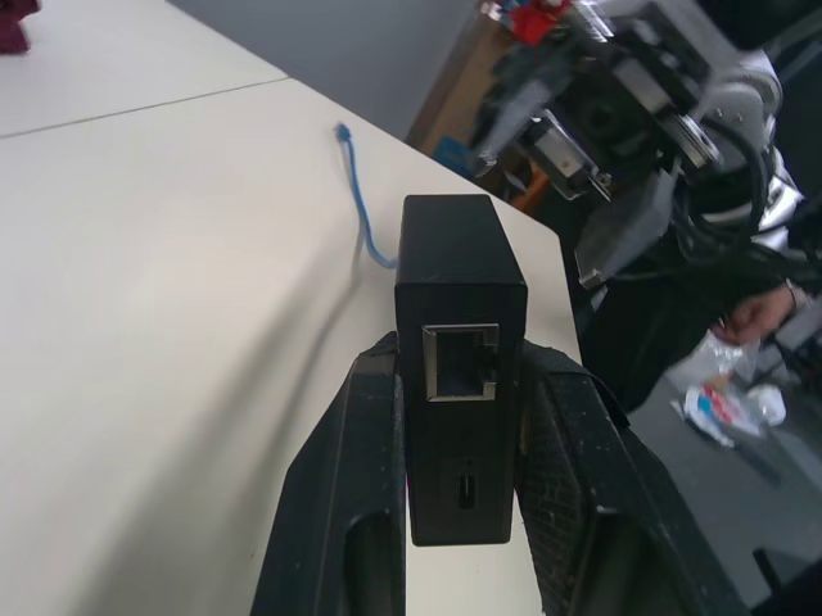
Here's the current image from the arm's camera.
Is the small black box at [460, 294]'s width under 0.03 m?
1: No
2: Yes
2
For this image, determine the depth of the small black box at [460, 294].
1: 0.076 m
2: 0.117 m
1
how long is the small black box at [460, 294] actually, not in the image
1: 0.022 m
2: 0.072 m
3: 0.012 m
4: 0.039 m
2
